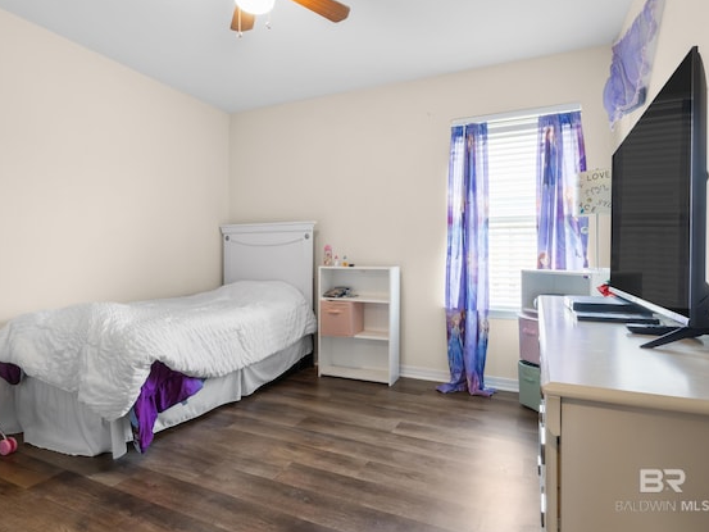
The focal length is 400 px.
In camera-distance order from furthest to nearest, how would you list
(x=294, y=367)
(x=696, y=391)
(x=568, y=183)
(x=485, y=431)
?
(x=294, y=367), (x=568, y=183), (x=485, y=431), (x=696, y=391)

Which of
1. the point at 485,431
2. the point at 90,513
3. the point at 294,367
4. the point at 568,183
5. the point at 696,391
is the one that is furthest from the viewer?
the point at 294,367

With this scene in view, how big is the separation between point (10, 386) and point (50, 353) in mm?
542

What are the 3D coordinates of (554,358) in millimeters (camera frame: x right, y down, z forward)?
(473, 219, 981)

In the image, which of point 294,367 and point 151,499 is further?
point 294,367

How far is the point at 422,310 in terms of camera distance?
3583 millimetres

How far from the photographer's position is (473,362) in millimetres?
3249

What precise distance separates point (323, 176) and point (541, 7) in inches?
84.7

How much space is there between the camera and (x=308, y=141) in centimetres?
401

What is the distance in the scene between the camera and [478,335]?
129 inches

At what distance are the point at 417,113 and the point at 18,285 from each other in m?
3.31

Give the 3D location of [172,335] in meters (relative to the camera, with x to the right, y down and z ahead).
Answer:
(-1.04, 0.39, 2.24)

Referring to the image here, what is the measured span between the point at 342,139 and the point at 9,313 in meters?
2.95

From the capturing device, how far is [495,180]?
132 inches

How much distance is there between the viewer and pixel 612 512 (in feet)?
2.53

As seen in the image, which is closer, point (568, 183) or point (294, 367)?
point (568, 183)

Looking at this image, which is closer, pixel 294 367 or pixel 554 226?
pixel 554 226

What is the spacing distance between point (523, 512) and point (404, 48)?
9.76 feet

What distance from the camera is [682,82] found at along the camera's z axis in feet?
3.49

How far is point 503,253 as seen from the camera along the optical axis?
3.36m

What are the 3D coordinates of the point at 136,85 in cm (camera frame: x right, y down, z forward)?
(-188, -156, 336)

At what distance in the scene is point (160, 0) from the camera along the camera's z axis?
2377 millimetres

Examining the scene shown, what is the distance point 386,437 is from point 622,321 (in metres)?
1.47
